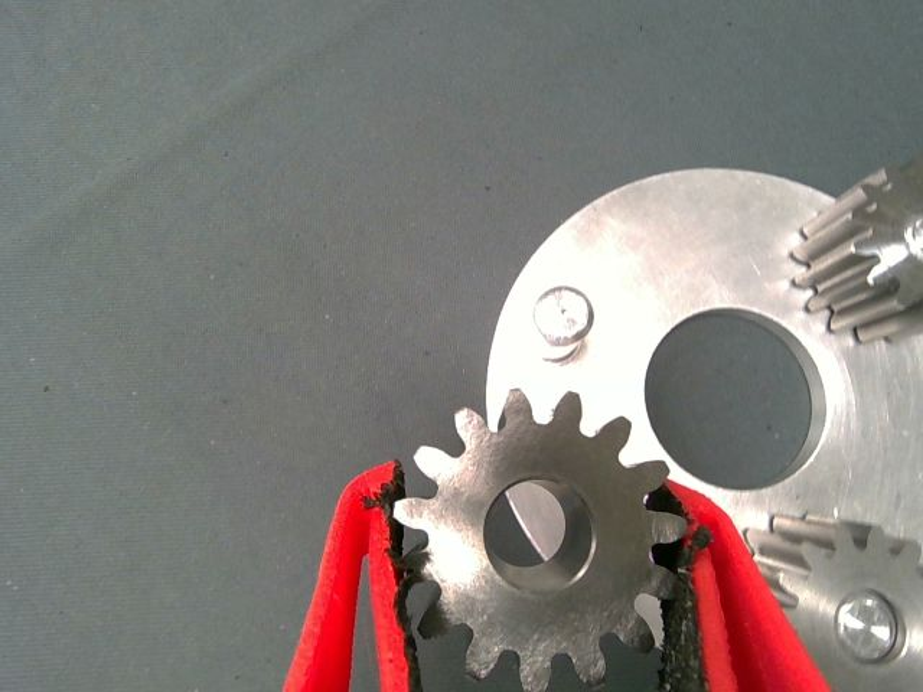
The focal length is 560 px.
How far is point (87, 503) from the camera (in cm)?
15.0
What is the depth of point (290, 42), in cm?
17.5
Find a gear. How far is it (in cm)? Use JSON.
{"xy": [550, 609], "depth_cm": 7.4}
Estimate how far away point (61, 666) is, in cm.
14.3
